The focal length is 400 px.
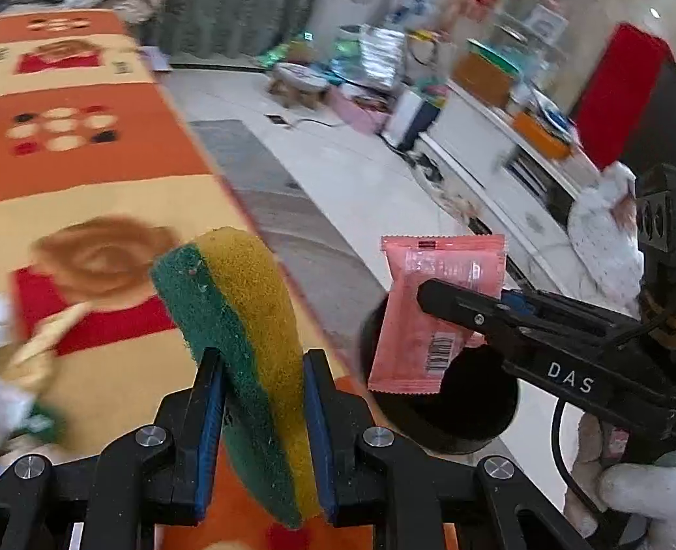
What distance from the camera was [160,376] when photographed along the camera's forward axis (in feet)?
0.845

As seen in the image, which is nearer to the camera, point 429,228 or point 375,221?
point 375,221

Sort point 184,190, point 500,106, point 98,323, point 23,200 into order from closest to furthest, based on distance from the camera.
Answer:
point 98,323 < point 23,200 < point 184,190 < point 500,106

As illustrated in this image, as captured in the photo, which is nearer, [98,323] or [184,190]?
[98,323]

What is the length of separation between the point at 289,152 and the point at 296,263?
603 mm

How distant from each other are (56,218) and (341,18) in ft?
7.290

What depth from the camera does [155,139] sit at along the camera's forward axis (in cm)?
43.5

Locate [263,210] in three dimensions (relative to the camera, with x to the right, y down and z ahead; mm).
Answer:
(-225, -198, 1206)

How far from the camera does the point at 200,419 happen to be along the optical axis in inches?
3.25

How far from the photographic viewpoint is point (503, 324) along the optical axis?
6.07 inches

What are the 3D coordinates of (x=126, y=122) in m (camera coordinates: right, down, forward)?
(-0.265, -0.198, 0.437)

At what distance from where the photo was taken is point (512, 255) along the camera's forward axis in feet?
5.333

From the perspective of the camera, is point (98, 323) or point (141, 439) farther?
point (98, 323)

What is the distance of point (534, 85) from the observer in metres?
1.605

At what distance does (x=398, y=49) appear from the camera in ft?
6.111

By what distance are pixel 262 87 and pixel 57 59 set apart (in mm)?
1549

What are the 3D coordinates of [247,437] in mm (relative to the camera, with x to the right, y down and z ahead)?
(-27, 51, 116)

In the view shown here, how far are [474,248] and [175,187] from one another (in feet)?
1.064

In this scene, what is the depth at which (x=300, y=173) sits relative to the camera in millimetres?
1444

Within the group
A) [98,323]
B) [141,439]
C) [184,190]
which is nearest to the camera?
[141,439]

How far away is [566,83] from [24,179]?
212.8cm

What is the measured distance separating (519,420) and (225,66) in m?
2.151

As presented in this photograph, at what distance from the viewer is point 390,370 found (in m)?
0.209
